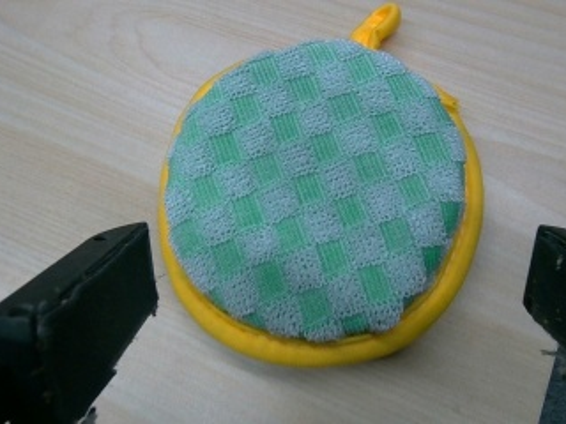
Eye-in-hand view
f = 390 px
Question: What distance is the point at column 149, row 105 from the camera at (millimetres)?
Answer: 176

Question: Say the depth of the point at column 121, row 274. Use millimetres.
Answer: 78

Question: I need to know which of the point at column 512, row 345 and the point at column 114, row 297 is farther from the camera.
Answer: point at column 512, row 345

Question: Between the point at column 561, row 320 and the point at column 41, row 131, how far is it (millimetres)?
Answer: 204

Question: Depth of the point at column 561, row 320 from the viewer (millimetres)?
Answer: 75

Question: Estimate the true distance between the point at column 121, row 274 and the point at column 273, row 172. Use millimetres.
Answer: 63

